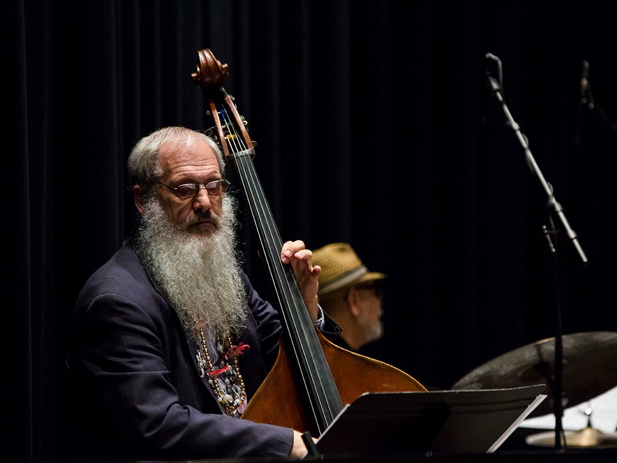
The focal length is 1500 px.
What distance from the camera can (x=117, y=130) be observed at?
16.6ft

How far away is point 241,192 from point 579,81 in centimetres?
409

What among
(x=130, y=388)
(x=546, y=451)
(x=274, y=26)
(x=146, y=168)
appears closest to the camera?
(x=546, y=451)

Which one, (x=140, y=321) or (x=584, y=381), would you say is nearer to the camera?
(x=140, y=321)

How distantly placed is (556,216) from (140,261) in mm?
1577

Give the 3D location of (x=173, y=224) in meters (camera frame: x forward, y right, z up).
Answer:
(4.08, -0.37, 0.02)

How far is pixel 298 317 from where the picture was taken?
3605 millimetres

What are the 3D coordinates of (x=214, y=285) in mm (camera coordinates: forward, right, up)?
(4175, -261, -151)

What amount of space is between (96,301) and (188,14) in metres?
2.40

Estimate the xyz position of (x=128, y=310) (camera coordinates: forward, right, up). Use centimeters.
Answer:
(351, -42, -19)

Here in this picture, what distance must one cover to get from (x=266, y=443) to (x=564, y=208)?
4.75 meters

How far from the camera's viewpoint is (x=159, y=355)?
353cm

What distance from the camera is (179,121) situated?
5.55 meters

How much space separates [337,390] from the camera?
3402mm

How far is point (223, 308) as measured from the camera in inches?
163

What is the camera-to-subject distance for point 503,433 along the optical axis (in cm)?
325

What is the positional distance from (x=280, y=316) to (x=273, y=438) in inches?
18.1

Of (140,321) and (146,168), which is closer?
(140,321)

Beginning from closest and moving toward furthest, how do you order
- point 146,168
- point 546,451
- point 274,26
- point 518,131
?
point 546,451, point 146,168, point 518,131, point 274,26

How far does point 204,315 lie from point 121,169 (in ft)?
4.45

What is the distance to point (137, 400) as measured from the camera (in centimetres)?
326

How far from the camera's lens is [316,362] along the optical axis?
11.3 feet

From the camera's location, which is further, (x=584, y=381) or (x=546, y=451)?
(x=584, y=381)
